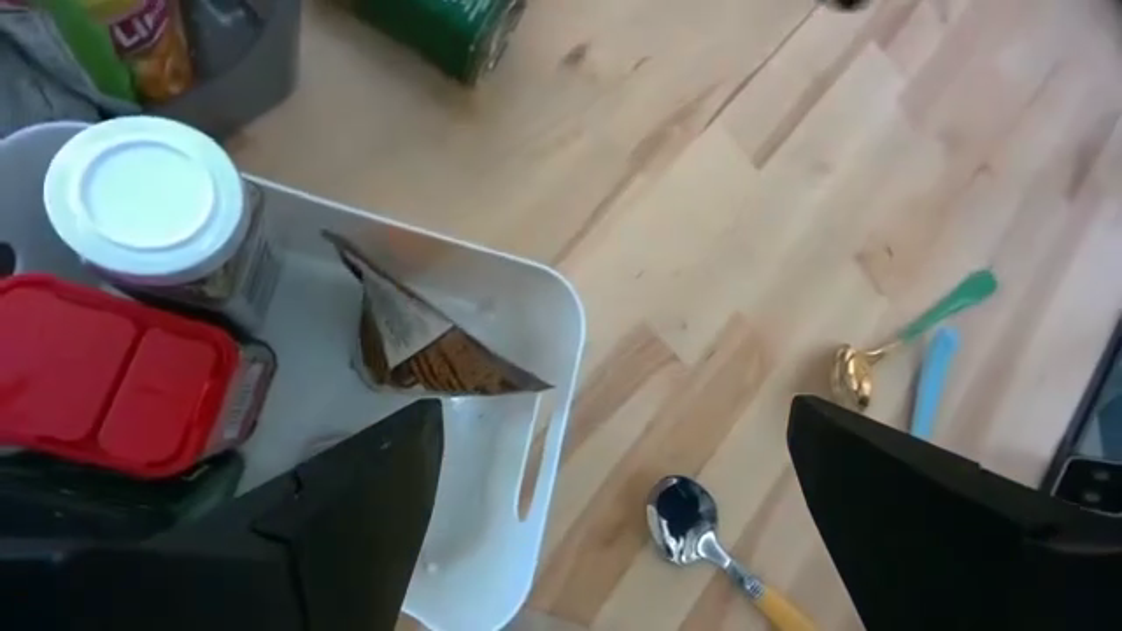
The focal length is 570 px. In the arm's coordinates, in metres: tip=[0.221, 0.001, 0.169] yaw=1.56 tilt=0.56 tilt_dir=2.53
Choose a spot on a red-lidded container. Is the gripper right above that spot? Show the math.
Red-lidded container: at (134, 386)
Where the gripper would land: (464, 396)
Offset right in the image ≈ -0.111 m
Offset up in the image ≈ 0.006 m
Image right, in the arm's axes = (cos(yaw), sin(yaw)) = (cos(1.56), sin(1.56)) = (0.011, 1.000)
Image up, in the arm's axes = (-sin(yaw), cos(yaw)) = (-1.000, 0.011)
Move = offset right · image right + offset up · image up = -0.111 · (0.011, 1.000) + 0.006 · (-1.000, 0.011) = (-0.007, -0.111) m
Target = tip + move = (0.221, 0.001) + (-0.007, -0.111) = (0.214, -0.110) m
Distance to move = √((-0.007)² + (-0.111)²) = 0.111 m
Lined up (within 0.02 m)? 0.111 ≥ 0.02, so no
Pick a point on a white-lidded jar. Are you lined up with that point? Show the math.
White-lidded jar: at (149, 200)
Where the gripper would land: (464, 396)
Offset right in the image ≈ -0.103 m
Offset up in the image ≈ 0.056 m
Image right, in the arm's axes = (cos(yaw), sin(yaw)) = (cos(1.56), sin(1.56)) = (0.011, 1.000)
Image up, in the arm's axes = (-sin(yaw), cos(yaw)) = (-1.000, 0.011)
Move = offset right · image right + offset up · image up = -0.103 · (0.011, 1.000) + 0.056 · (-1.000, 0.011) = (-0.057, -0.102) m
Target = tip + move = (0.221, 0.001) + (-0.057, -0.102) = (0.164, -0.101) m
Distance to move = √((-0.057)² + (-0.102)²) = 0.117 m
Lined up (within 0.02 m)? 0.117 ≥ 0.02, so no
